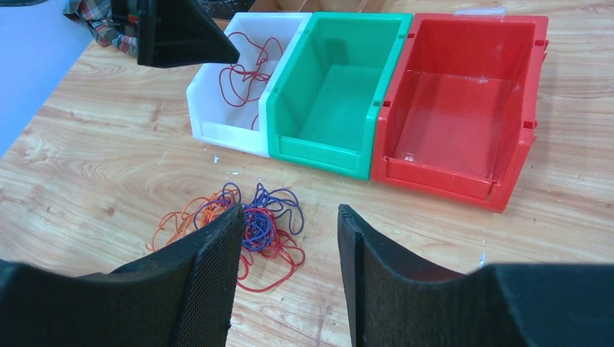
Tell me which of the spot at pixel (306, 139) and the spot at pixel (461, 30) is more distant from the lens.
A. the spot at pixel (306, 139)
B. the spot at pixel (461, 30)

A

Between the spot at pixel (565, 146) and the spot at pixel (245, 67), which is nearer the lens?
A. the spot at pixel (565, 146)
B. the spot at pixel (245, 67)

A

What's the depth to the spot at pixel (252, 21)?
A. 42.2 cm
B. 25.7 cm

A

Along the viewing direction, how far away is the spot at pixel (429, 198)?
A. 21.5 cm
B. 31.7 cm

B

I'd like the distance from the camera to the spot at pixel (544, 31).
A. 17.1 cm
B. 27.5 cm

B

How far are the spot at pixel (461, 30) and the spot at pixel (252, 21) from each other?
A. 26.2 cm
B. 41.0 cm

A

